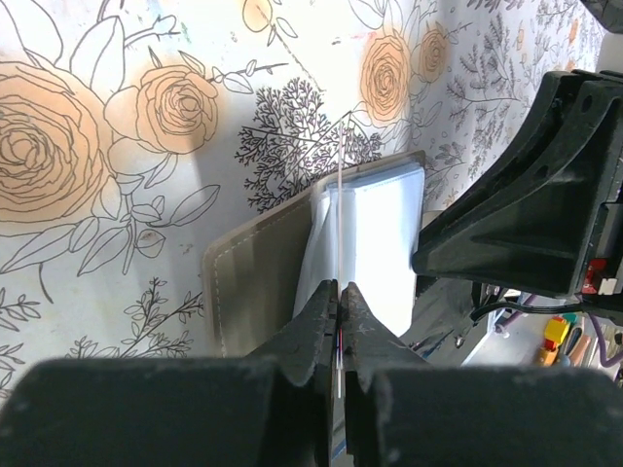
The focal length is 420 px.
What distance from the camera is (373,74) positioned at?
0.614 feet

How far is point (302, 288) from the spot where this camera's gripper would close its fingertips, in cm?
4.2

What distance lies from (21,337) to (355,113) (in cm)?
14.5

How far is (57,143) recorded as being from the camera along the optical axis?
11.0 centimetres

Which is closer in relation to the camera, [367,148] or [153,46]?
[153,46]

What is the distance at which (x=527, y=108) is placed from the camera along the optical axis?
13.12 inches

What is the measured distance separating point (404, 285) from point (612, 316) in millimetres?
215

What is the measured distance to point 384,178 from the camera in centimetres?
19.0

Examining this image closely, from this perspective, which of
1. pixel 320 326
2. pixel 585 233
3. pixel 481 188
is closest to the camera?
pixel 320 326

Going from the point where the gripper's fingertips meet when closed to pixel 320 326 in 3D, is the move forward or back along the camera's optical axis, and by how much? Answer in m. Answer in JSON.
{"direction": "back", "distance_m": 0.050}

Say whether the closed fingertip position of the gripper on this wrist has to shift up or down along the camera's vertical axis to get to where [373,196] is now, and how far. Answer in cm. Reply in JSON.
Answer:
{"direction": "up", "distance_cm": 3.7}

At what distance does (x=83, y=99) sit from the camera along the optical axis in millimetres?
111

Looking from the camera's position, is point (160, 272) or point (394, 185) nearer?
point (160, 272)

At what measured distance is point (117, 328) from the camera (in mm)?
134

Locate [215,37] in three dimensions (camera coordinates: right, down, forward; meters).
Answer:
(-0.029, -0.060, 0.131)

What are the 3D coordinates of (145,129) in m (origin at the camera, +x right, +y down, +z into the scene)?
(-0.047, -0.030, 0.124)

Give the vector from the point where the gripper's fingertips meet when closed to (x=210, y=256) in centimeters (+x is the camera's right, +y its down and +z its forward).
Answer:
(-4.5, -1.2, 0.3)

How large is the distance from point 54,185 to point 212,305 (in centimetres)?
6.7

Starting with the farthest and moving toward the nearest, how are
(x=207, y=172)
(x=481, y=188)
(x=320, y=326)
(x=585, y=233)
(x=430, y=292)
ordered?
(x=430, y=292)
(x=481, y=188)
(x=585, y=233)
(x=207, y=172)
(x=320, y=326)

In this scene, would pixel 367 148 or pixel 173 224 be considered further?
pixel 367 148

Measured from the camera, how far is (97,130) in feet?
0.380

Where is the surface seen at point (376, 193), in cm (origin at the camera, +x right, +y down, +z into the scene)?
(2.9, -1.8, 18.6)

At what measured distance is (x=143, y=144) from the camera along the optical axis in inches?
4.93

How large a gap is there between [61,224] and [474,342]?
1.175ft

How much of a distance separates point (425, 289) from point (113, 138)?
220mm

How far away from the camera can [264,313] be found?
178 mm
